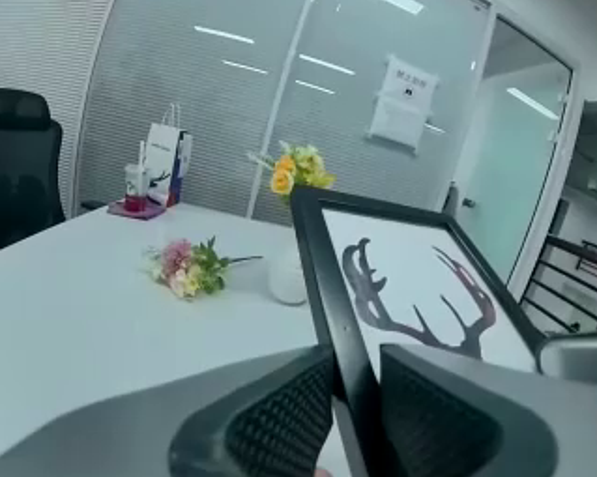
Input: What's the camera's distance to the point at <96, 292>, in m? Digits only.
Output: 0.467
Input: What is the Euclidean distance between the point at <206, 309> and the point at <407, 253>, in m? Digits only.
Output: 0.446
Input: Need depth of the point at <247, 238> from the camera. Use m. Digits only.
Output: 0.895
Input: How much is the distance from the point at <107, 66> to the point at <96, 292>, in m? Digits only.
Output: 1.444
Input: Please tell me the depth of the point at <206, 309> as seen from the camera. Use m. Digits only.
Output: 0.519
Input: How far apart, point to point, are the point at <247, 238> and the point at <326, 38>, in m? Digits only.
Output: 1.105
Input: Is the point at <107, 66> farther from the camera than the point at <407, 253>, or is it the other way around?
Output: point at <107, 66>
